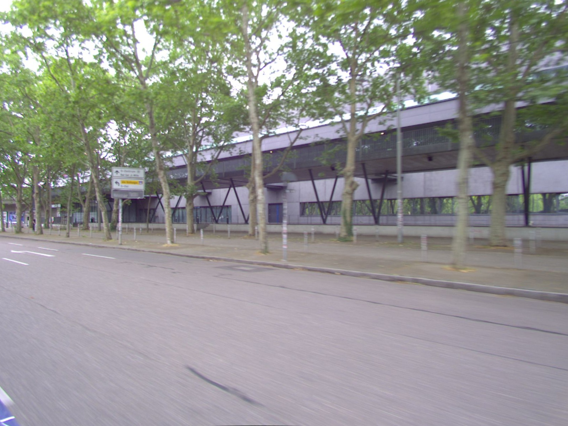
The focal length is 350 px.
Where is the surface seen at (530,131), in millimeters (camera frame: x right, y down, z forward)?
(13559, -4365, 20537)

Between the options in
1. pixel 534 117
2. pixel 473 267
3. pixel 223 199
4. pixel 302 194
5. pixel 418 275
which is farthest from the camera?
pixel 223 199

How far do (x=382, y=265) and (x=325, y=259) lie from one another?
7.46 ft

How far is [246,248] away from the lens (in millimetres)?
18450

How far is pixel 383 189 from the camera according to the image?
3108 cm

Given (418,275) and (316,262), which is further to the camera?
(316,262)

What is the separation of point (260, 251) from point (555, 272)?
35.0 feet

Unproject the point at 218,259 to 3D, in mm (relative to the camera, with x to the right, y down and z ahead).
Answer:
(-2690, 1828, 14239)

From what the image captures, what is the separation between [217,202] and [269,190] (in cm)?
1069

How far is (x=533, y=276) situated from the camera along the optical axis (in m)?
9.64

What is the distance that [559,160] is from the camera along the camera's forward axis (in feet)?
97.4

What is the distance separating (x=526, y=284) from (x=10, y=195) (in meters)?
79.8

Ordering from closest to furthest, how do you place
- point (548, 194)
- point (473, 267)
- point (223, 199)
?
point (473, 267) < point (548, 194) < point (223, 199)

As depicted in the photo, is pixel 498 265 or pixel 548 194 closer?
pixel 498 265

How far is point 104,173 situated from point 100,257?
119ft

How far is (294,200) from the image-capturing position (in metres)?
45.4

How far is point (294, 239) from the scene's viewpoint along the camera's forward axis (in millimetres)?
24395

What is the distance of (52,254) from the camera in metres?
16.0

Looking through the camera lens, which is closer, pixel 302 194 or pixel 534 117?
pixel 534 117

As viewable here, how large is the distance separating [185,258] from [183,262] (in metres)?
1.93

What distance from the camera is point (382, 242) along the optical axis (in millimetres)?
20442

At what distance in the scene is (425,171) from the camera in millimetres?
30921

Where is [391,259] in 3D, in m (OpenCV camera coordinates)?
(3.85, 1.64, 13.11)
